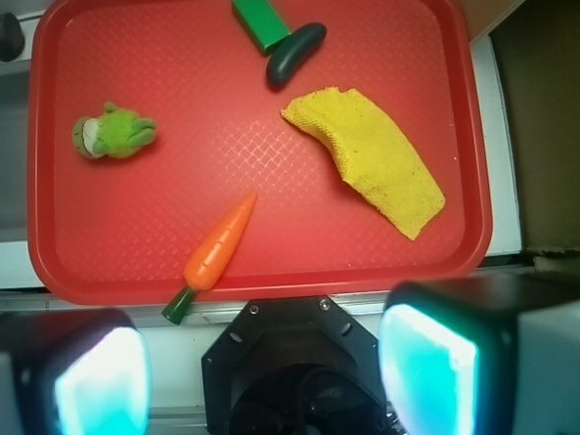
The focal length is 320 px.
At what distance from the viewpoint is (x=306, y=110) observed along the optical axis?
0.273 meters

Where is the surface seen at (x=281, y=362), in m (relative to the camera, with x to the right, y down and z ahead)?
(-0.005, 0.090, 0.200)

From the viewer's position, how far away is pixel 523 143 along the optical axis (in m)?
0.305

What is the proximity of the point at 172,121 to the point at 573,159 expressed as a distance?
1.108 feet

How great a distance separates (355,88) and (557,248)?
227mm

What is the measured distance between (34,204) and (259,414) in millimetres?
244

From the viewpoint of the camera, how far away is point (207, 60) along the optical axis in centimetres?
28.5

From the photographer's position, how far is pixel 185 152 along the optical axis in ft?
0.910

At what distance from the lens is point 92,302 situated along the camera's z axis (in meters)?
0.254

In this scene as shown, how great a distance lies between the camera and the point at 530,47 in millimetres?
277

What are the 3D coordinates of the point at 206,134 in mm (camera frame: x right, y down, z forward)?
(-73, -74, 280)

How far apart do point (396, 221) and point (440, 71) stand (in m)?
0.152

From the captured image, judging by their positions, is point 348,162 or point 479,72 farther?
point 479,72

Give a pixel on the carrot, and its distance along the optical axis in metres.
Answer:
(221, 245), 0.255 metres

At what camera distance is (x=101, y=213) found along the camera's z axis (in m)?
0.268

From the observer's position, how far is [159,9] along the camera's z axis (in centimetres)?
28.4
